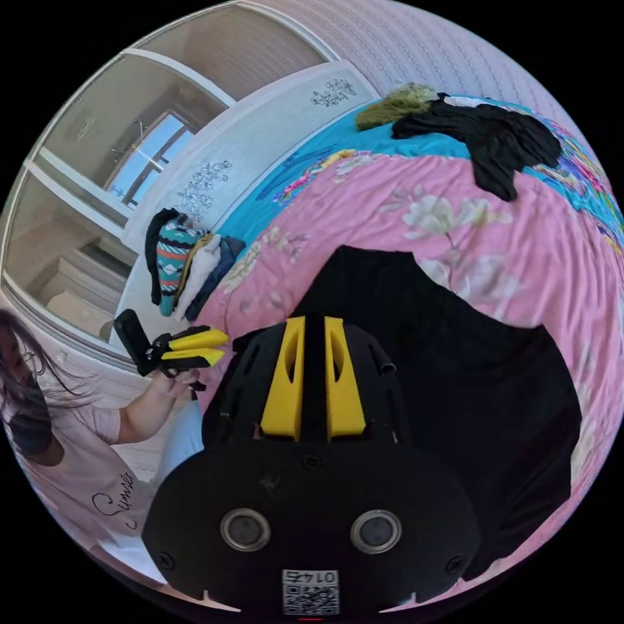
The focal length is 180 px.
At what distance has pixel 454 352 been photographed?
163 millimetres

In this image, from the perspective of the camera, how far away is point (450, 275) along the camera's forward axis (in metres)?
0.19

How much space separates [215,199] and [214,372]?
0.98 meters

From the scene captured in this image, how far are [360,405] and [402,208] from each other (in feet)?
1.11

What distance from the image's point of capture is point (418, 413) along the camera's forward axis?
0.16 metres

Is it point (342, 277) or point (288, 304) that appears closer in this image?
point (342, 277)

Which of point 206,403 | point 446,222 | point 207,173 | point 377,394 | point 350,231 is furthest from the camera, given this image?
point 207,173

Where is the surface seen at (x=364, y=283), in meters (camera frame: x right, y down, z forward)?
(0.072, -0.050, 0.248)

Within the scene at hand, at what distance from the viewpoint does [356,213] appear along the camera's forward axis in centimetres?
32.8

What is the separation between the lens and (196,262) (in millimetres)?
565

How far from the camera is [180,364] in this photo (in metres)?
0.23

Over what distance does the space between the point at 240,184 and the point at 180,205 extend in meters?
0.37

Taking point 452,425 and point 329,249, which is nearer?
point 452,425

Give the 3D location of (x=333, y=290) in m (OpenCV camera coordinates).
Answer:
(0.030, -0.042, 0.270)

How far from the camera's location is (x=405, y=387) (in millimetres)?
182

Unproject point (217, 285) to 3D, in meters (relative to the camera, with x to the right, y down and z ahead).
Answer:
(-0.358, -0.126, 0.623)

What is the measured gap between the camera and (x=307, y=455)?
0.05 metres

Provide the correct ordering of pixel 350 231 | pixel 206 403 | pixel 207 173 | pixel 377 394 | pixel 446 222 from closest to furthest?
pixel 377 394 < pixel 446 222 < pixel 350 231 < pixel 206 403 < pixel 207 173

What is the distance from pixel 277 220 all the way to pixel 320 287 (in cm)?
39.9

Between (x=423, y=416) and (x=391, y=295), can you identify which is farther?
(x=391, y=295)

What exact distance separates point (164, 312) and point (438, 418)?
0.87 meters

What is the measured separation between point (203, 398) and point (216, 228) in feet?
3.15

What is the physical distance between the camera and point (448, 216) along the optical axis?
210 millimetres
